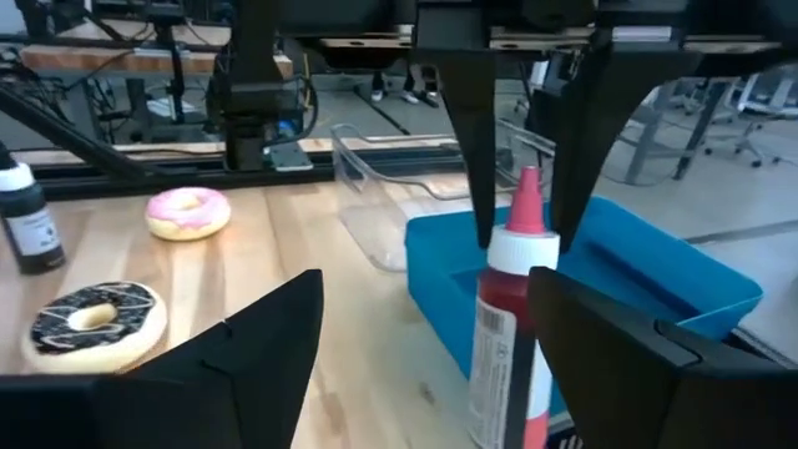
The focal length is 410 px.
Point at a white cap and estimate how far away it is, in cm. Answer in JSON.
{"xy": [519, 251], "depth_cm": 15.1}
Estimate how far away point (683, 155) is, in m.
3.087
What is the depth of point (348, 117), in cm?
381.5
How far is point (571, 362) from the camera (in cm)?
8.6
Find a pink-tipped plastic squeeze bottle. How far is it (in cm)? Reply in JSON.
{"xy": [511, 374], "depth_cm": 15.6}
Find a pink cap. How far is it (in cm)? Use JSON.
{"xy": [525, 222], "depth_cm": 15.5}
